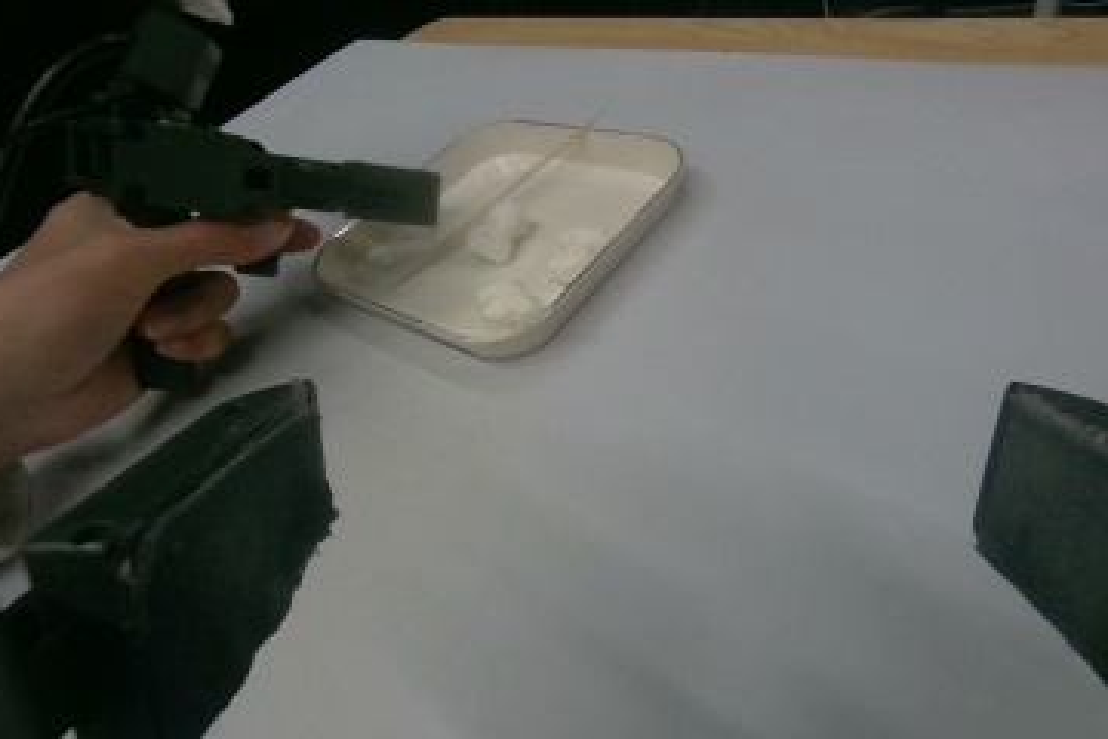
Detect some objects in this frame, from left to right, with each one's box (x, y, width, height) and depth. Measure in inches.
- white metal tray: [314, 120, 369, 237], 13.3 in
- white cotton ball: [468, 222, 49, 43], 12.4 in
- white cotton ball: [477, 280, 62, 46], 11.4 in
- white cotton ball: [486, 200, 46, 40], 12.5 in
- white cotton ball: [545, 228, 64, 58], 11.5 in

